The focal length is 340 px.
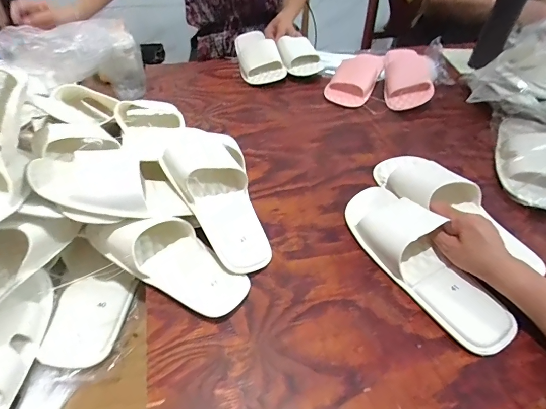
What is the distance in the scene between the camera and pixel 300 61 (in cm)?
81.6

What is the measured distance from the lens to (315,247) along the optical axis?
47.7 cm

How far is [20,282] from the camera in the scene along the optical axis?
1.233ft

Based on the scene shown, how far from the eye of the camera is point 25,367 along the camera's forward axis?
381mm

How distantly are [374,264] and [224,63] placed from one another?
0.670m

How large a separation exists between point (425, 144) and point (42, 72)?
75.2cm

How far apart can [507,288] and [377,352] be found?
0.173 m

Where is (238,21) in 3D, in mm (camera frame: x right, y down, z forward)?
(-104, -546, 1023)

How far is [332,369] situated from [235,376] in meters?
0.102

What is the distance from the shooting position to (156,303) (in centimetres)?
40.8

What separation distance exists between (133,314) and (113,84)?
580 mm

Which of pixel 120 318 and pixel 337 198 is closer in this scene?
pixel 120 318

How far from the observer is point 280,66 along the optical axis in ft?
2.608

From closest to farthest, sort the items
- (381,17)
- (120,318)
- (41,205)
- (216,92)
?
(41,205) < (120,318) < (216,92) < (381,17)

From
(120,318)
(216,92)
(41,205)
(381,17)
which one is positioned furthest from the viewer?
(381,17)

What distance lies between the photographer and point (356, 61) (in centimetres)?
81.3

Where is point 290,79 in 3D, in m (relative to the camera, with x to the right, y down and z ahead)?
(0.041, -0.298, 0.820)

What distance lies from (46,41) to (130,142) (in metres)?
0.311

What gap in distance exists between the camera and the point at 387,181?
554mm

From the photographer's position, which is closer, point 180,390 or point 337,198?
point 180,390

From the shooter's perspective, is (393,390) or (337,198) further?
(337,198)

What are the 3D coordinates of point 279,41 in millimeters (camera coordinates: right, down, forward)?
(16, -392, 826)

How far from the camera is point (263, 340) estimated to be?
0.386m
